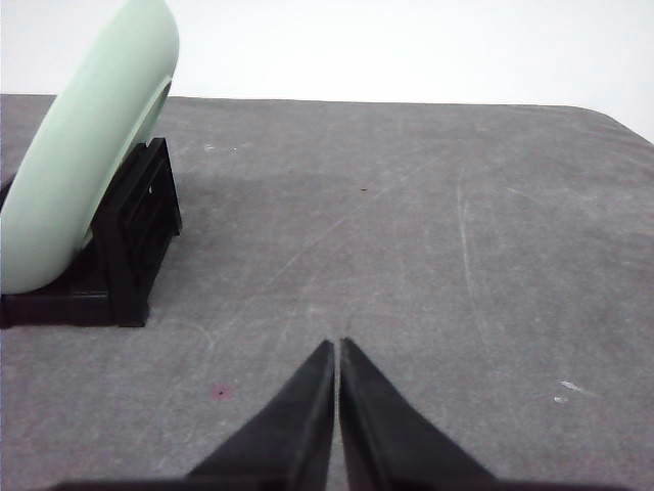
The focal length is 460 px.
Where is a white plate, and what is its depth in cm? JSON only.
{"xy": [105, 113], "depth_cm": 21.0}
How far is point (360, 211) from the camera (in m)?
0.418
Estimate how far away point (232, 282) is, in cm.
32.8
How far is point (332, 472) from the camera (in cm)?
21.7
